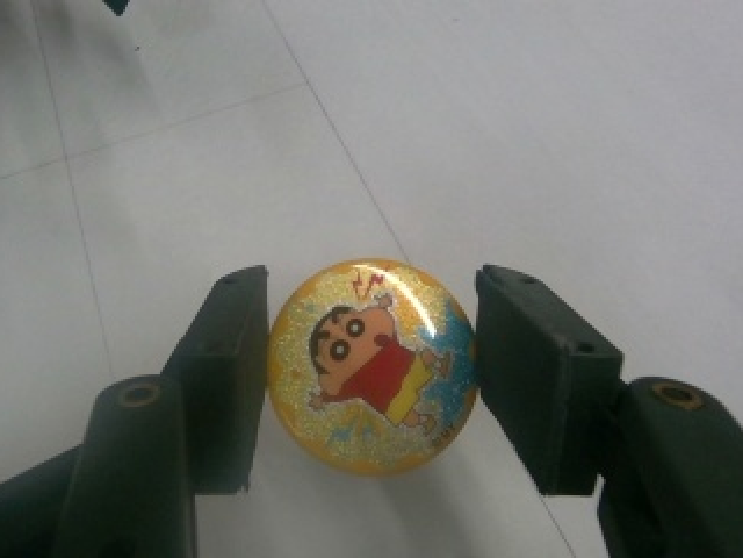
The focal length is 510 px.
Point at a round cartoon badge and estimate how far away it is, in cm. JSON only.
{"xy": [372, 384], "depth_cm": 8.5}
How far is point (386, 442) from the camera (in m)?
0.08
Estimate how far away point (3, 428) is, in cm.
13.6
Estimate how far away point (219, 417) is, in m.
0.07
